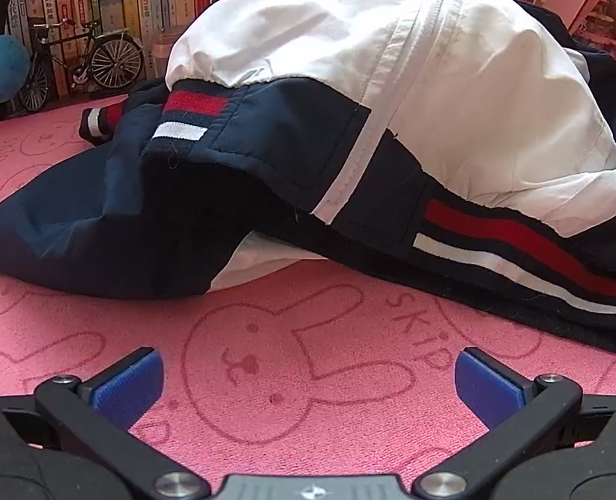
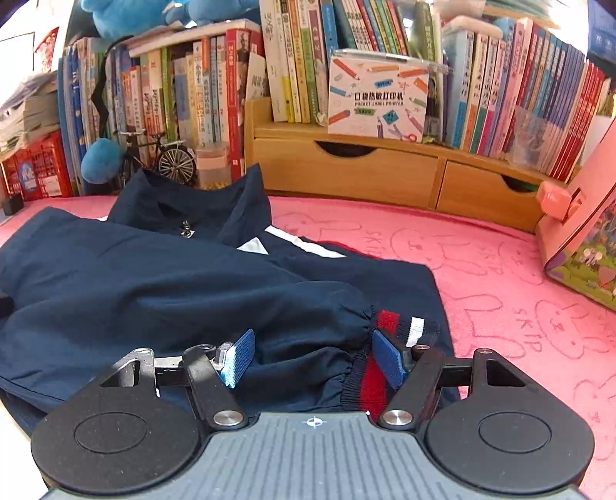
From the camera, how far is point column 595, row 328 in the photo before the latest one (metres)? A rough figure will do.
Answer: 0.22 m
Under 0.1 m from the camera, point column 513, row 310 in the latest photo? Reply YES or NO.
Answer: NO
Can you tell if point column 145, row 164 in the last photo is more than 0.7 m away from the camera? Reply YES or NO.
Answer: NO
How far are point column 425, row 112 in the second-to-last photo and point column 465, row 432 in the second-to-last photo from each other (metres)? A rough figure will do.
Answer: 0.15 m
